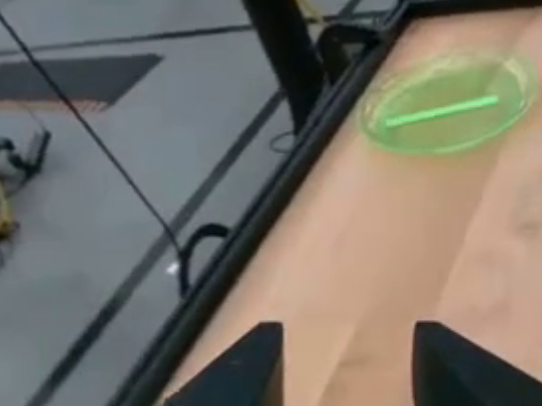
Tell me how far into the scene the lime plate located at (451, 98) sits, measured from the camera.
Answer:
59.3 cm
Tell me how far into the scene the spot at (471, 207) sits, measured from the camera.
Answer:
47.6 cm
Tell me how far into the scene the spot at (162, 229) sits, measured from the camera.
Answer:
223.1 cm
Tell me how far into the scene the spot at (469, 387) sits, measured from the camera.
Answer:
8.1 cm
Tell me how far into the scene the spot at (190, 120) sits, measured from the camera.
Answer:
278.7 cm
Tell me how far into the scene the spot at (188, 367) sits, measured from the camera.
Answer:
45.4 cm
